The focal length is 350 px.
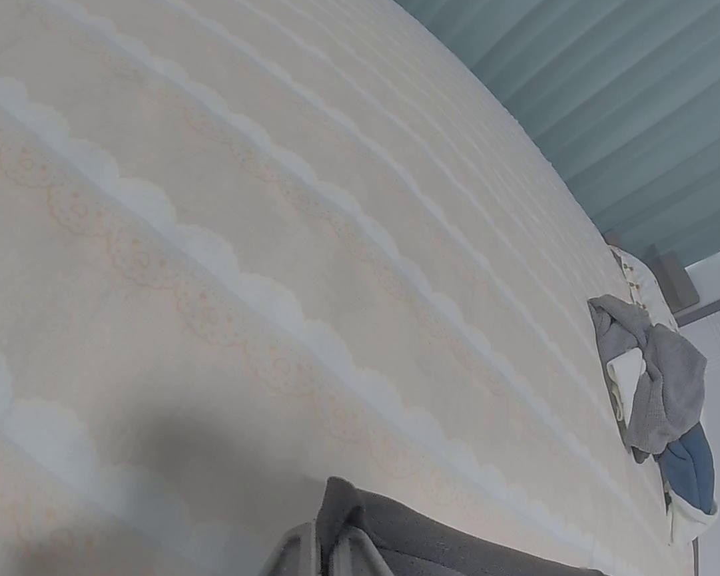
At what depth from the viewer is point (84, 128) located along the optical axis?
0.106 meters

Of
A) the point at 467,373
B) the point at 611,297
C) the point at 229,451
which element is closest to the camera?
the point at 229,451

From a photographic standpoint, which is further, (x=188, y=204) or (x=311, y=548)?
(x=188, y=204)

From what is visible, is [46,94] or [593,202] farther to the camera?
[593,202]

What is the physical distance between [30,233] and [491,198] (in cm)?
37.0

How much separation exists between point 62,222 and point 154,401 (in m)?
0.066

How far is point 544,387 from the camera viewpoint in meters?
0.240

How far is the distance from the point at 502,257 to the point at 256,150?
0.221 meters

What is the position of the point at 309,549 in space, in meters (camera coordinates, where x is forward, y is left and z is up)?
(0.063, 0.010, -0.059)

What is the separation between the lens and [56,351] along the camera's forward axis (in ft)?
0.229

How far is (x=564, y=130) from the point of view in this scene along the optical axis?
1.199 metres

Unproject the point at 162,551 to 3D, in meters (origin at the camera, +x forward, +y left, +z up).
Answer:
(0.062, 0.049, -0.065)

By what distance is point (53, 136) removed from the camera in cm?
9.6

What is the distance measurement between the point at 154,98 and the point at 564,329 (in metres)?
0.384

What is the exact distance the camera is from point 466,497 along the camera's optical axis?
0.138 metres

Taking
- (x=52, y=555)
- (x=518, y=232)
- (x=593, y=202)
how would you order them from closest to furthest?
(x=52, y=555), (x=518, y=232), (x=593, y=202)

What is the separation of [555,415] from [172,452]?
0.858 ft

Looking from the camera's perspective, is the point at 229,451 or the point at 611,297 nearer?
the point at 229,451

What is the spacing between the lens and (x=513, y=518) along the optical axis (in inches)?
6.01

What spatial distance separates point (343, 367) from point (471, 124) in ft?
1.628

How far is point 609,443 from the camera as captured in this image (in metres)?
0.306

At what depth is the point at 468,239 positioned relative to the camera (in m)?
0.261

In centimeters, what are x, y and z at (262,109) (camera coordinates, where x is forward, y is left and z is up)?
(17.9, 5.1, 10.0)
